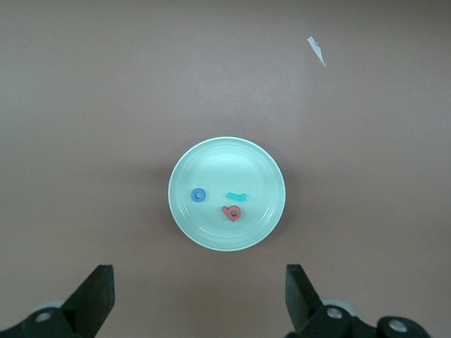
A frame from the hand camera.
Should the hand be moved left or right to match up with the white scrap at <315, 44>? right
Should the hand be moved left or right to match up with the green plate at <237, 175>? right
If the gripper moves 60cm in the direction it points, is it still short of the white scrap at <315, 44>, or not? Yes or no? No
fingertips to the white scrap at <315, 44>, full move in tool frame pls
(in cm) 16.9 right, 22.5 up, 33.8 forward
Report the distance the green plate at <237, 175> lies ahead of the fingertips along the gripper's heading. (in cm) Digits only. 34.7
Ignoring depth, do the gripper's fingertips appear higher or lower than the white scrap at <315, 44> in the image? Lower
